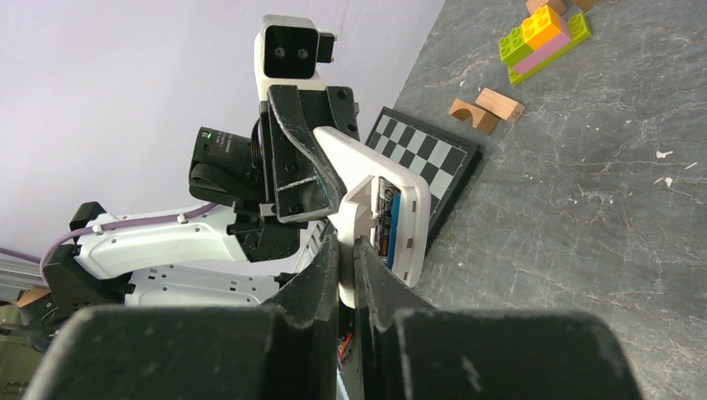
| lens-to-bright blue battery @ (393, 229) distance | 0.152 m. |
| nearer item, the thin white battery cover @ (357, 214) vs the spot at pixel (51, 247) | The thin white battery cover @ (357, 214). |
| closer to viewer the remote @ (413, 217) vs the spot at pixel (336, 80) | The remote @ (413, 217). |
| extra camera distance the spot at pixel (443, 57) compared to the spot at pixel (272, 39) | 0.366 m. |
